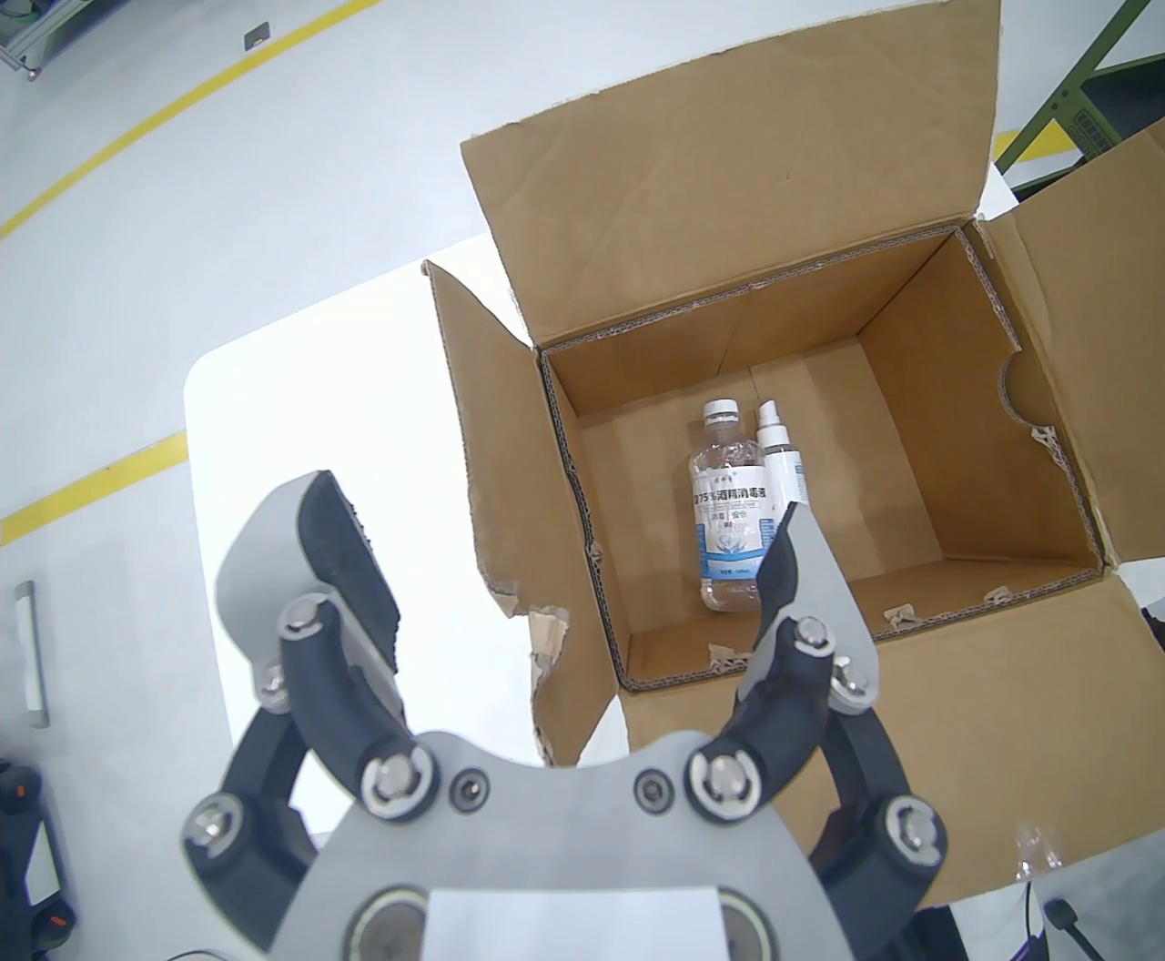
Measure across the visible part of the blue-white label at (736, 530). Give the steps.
Actual size ≈ 9.1 cm
Opposite edges: (730, 468), (741, 578)
Size in pixels = √((741 - 730)² + (578 - 468)²) = 111 px
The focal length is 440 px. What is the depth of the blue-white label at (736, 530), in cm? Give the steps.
Depth = focal length · actual size / size in pixels = 440 · 9.1 / 111 = 36.1 cm
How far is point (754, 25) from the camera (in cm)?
116.7
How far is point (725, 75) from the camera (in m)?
0.21
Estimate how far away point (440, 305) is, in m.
0.18
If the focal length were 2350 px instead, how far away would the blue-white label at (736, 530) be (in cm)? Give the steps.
Depth = focal length · actual size / size in pixels = 2350 · 9.1 / 111 = 192.7 cm
